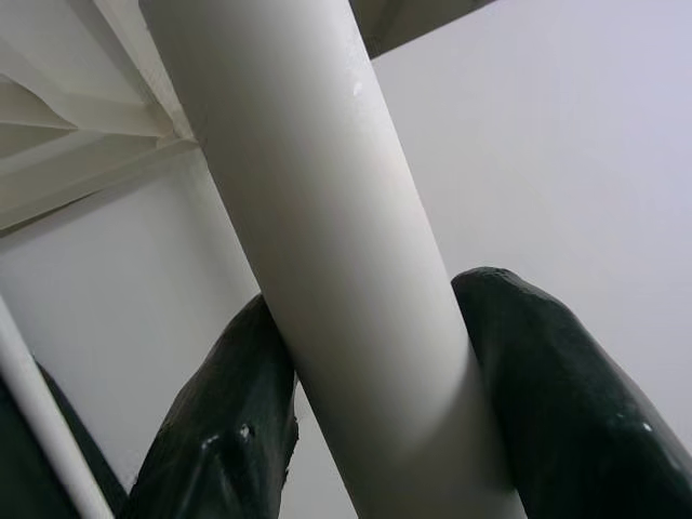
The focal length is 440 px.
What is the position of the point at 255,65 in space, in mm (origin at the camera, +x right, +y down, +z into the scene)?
(-13, -27, 63)

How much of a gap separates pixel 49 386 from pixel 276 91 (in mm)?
605

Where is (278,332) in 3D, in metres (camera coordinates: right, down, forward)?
(-0.012, 0.014, 0.077)

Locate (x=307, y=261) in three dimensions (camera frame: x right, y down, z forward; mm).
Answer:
(-6, 1, 68)

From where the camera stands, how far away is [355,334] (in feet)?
0.22

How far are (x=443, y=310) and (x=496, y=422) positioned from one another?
0.070 ft

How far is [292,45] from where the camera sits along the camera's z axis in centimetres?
6.4

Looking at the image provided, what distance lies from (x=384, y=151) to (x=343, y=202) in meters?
0.01

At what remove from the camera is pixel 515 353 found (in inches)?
2.64

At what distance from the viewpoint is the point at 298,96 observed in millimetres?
64

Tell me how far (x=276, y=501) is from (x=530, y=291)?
5.3cm

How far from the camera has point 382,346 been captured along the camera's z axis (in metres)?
0.07

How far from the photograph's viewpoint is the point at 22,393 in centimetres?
48.0

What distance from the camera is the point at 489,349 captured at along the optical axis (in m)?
0.07

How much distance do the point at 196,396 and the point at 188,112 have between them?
44 mm

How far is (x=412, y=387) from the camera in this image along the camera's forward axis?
0.07 meters

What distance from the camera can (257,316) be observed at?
7.9cm

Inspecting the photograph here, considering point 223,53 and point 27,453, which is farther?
point 27,453

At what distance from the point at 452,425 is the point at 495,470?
11mm

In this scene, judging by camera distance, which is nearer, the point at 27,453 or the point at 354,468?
the point at 354,468
